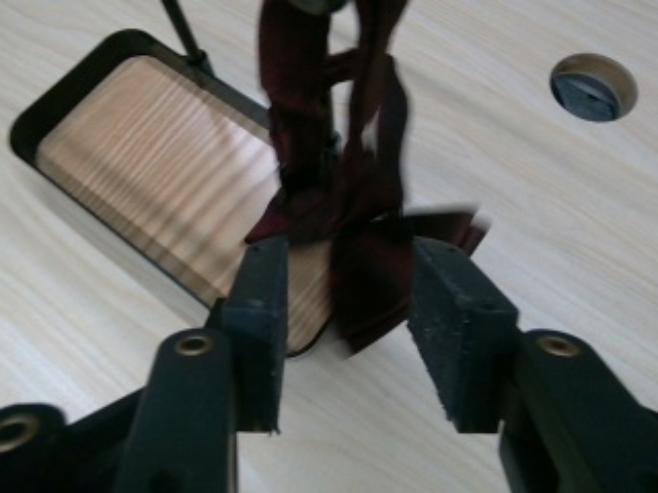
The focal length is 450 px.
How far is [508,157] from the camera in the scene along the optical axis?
0.253m

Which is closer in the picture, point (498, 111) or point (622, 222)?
point (622, 222)

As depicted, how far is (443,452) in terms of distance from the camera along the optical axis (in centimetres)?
20.4

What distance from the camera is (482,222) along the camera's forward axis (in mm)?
238

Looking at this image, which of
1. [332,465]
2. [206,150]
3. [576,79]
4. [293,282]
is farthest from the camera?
[576,79]

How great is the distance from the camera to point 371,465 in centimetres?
20.3

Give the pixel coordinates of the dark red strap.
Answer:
[360,247]

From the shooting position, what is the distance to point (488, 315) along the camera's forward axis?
74 mm

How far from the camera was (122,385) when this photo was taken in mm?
216

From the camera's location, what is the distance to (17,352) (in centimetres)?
22.2

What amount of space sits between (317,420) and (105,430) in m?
0.159

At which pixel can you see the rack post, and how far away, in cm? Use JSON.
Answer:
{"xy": [181, 31], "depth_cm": 22.2}

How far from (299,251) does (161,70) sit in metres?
0.143

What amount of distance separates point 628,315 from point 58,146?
0.317 m

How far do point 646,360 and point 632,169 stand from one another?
0.337 feet

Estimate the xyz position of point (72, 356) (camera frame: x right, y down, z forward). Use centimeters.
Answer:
(-13.0, 5.6, 22.1)

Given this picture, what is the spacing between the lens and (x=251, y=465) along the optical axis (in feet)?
0.666

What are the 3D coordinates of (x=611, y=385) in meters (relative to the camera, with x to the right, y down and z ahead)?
(0.039, 0.019, 0.063)

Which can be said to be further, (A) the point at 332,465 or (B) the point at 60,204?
(B) the point at 60,204
